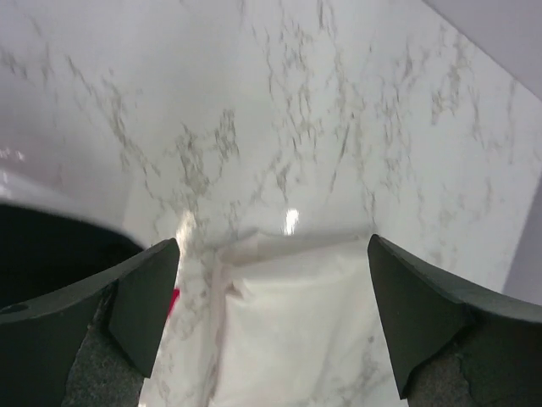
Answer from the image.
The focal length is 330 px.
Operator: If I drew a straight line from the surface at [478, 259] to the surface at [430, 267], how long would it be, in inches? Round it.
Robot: Approximately 24in
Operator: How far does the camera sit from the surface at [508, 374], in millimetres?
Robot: Approximately 62mm
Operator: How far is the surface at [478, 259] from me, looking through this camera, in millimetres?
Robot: Approximately 620mm
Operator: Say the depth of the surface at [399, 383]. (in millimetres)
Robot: Approximately 114mm
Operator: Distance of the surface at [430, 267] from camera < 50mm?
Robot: No
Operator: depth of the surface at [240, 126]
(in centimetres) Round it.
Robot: Approximately 34cm
